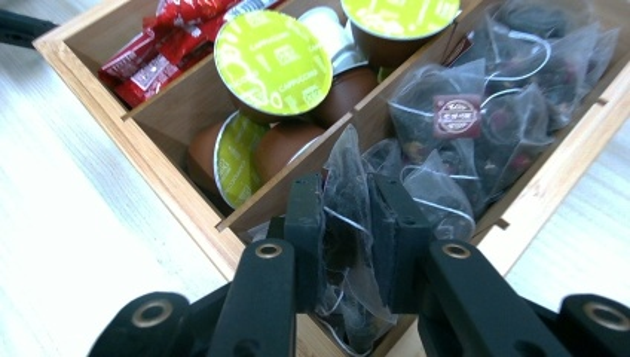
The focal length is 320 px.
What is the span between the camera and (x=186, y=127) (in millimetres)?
168

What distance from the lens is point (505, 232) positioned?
10.9 cm

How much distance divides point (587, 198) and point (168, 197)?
22.5 centimetres

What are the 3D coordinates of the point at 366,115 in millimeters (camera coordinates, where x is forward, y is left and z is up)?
(144, -23, 28)

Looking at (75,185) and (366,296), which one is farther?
(75,185)

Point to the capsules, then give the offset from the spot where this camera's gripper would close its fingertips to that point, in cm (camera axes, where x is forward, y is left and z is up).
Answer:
(272, 63), offset (2.9, 2.7, 5.7)

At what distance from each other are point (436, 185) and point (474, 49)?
77mm

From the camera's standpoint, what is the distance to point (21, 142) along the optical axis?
0.764 feet

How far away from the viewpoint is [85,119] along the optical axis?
238 mm

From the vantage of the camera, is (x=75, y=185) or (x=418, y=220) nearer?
(x=418, y=220)

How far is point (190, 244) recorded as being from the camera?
0.631ft

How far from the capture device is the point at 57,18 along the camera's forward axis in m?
0.293

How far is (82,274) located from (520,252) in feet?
0.734

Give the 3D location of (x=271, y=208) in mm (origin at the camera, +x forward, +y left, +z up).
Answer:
(126, 17, -12)

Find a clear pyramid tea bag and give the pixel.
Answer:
(349, 223)

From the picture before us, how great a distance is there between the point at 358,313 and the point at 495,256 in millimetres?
50

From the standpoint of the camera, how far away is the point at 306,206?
83mm

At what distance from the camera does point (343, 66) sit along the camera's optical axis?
17.3 centimetres

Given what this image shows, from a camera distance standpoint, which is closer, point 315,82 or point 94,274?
point 315,82
